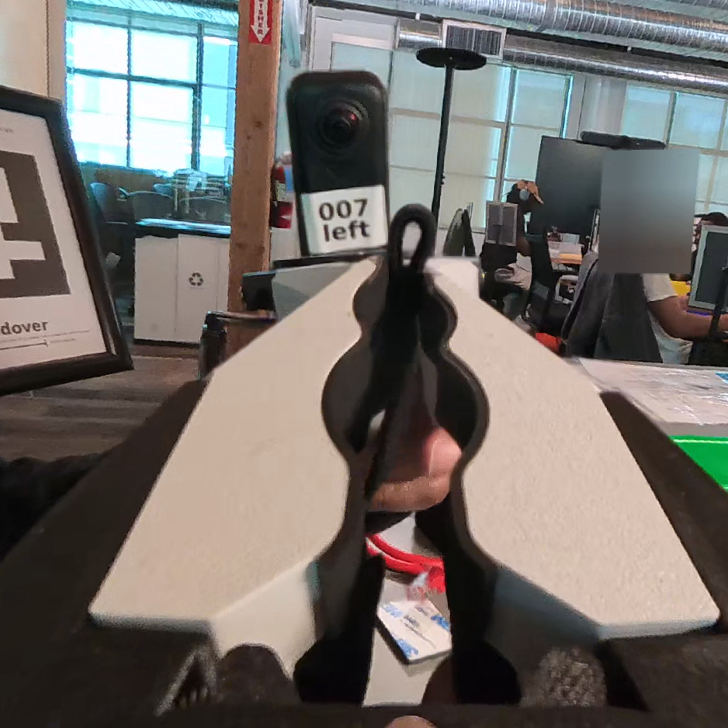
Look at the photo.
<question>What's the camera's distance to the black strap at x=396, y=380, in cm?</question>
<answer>14.4 cm</answer>
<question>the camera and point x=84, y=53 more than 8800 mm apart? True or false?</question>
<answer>false</answer>
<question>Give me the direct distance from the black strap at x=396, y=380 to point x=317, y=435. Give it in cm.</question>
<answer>5.8 cm</answer>
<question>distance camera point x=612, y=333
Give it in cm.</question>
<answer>207.1 cm</answer>
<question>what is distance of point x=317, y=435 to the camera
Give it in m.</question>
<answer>0.089 m</answer>
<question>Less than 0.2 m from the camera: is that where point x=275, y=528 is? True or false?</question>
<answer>true</answer>
